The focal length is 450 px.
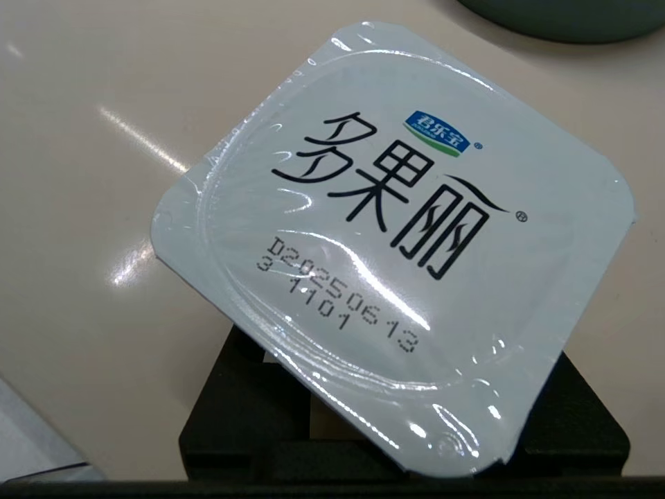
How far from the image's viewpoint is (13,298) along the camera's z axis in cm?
13.4

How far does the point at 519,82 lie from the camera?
6.84 inches

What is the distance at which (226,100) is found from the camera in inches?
6.52

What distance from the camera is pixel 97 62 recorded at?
0.562 feet

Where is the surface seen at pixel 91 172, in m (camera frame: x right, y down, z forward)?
(-0.080, -0.025, 0.152)

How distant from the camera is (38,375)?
12.6 centimetres

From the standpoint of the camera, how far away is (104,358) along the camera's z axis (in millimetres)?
128

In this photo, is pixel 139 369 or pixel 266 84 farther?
pixel 266 84

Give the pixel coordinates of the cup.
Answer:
(393, 236)

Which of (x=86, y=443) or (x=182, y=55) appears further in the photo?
(x=182, y=55)

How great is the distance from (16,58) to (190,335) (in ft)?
0.424

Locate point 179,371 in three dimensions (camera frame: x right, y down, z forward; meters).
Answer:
(-0.042, 0.034, 0.127)

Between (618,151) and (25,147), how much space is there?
0.207 metres

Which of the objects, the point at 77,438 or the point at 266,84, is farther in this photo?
the point at 266,84

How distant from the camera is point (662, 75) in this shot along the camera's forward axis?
177mm

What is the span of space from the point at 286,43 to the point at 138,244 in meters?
0.096

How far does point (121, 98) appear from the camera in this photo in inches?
6.49

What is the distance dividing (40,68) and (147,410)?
5.23 inches
